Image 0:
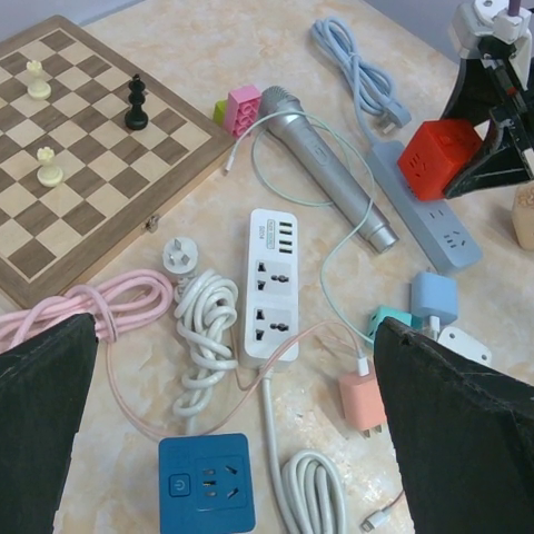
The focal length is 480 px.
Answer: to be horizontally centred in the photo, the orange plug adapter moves left.
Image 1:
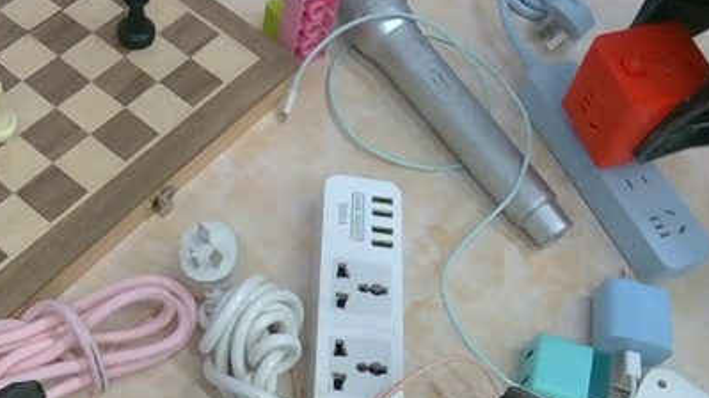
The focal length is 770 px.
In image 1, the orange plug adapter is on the right.
